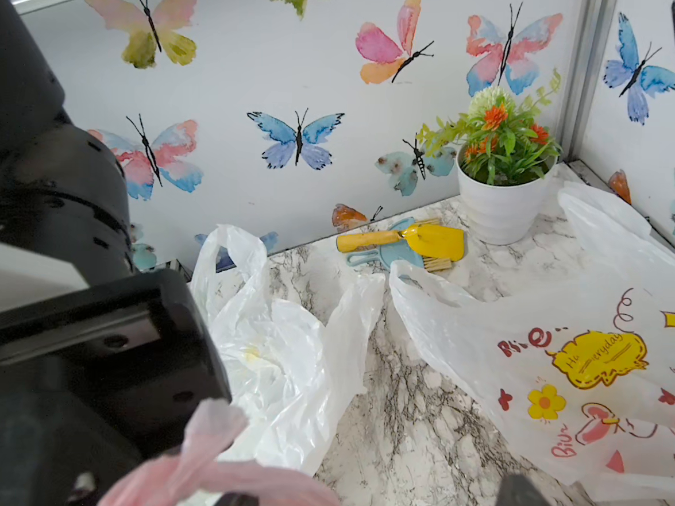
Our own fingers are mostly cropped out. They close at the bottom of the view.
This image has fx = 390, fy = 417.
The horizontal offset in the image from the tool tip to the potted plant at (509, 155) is 0.163 m to the right.
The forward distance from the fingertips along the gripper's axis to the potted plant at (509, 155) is 0.408 m.
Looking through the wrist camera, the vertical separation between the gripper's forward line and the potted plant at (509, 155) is 0.008 m up.
